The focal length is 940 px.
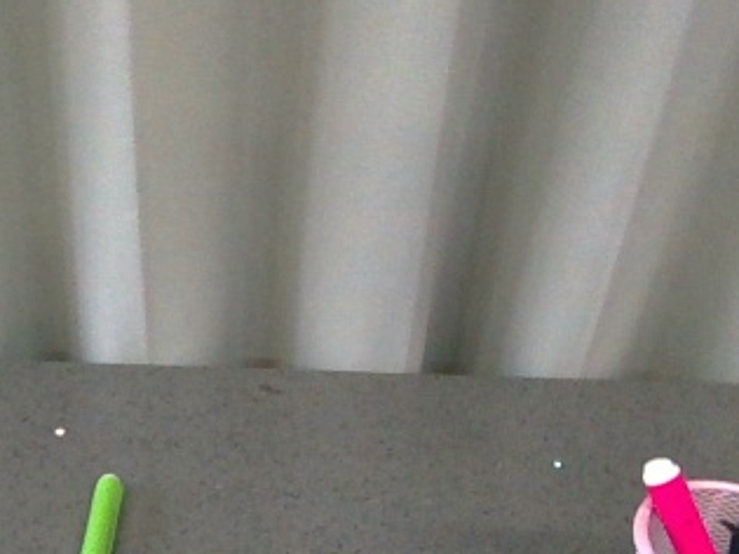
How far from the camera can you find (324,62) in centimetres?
57.3

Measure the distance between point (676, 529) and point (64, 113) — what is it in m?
0.42

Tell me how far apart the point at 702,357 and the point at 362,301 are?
269 millimetres

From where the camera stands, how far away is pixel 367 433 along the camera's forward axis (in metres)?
0.60

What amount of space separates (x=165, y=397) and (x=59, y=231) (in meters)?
0.14

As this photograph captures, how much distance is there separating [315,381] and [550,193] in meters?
0.20

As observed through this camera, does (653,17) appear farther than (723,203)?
No

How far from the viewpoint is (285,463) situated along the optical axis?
55.8cm

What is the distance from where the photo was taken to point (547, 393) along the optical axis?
66.8 centimetres

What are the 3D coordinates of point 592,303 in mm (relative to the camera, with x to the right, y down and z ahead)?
(149, 20, 658)

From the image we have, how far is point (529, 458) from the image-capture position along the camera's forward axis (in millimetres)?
592

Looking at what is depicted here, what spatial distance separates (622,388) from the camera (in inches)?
26.90

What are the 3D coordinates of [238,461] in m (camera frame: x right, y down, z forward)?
(-0.079, 0.111, 0.555)

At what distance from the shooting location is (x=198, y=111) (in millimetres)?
566

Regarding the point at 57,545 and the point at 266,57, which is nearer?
the point at 57,545

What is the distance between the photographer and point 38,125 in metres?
0.59

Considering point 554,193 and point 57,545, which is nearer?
point 57,545

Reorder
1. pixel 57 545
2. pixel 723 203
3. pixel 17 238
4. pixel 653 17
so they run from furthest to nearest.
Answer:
pixel 723 203 → pixel 17 238 → pixel 653 17 → pixel 57 545

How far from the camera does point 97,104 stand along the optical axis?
1.825ft

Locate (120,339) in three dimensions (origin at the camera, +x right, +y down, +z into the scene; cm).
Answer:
(-17.1, 4.2, 62.9)

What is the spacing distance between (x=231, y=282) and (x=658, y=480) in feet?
1.18

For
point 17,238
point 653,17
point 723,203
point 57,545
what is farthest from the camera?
point 723,203

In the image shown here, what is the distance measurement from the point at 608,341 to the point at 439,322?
0.12 metres
